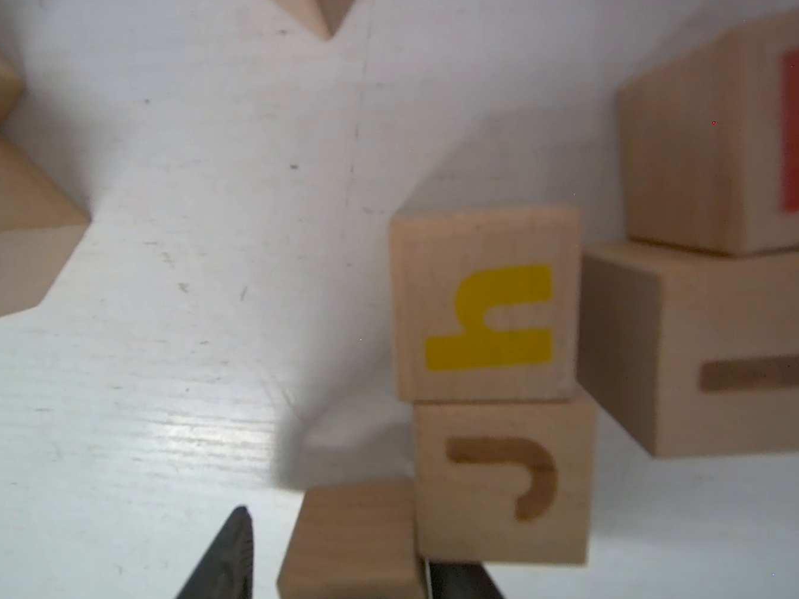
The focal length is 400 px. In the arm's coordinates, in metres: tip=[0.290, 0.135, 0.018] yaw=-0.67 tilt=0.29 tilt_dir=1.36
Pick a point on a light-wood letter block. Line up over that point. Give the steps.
Light-wood letter block: pixel (351, 579)
Where the gripper would land: (343, 531)
Error right in the picture ≈ 0.004 m
Error up in the picture ≈ 0.008 m (measured in the arm's xy plane; from this camera angle, the point appears below the landing spot)
Picture right, in the arm's axes = (cos(yaw), sin(yaw)) = (cos(-0.67), sin(-0.67)) = (0.784, -0.621)
Picture up, in the arm's axes = (-sin(yaw), cos(yaw)) = (0.621, 0.784)
Move = error right × picture right + error up × picture up = 0.004 × (0.784, -0.621) + 0.008 × (0.621, 0.784) = (0.008, 0.004) m
Goal = tip + move = (0.290, 0.135) + (0.008, 0.004) = (0.298, 0.139) m
Distance to move = √(0.008² + 0.004²) = 0.009 m
Lined up before the move (within 0.02 m)? 0.009 < 0.02, so yes
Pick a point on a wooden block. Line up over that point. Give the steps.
Wooden block: pixel (764, 130)
Where the gripper would land: (343, 531)
Error right in the picture ≈ 0.059 m
Error up in the picture ≈ 0.080 m
Picture right, in the arm's axes = (cos(yaw), sin(yaw)) = (cos(-0.67), sin(-0.67)) = (0.784, -0.621)
Picture up, in the arm's axes = (-sin(yaw), cos(yaw)) = (0.621, 0.784)
Move = error right × picture right + error up × picture up = 0.059 × (0.784, -0.621) + 0.080 × (0.621, 0.784) = (0.096, 0.026) m
Goal = tip + move = (0.290, 0.135) + (0.096, 0.026) = (0.386, 0.161) m
Distance to move = √(0.096² + 0.026²) = 0.099 m
Lined up before the move (within 0.02 m)? 0.099 ≥ 0.02, so no
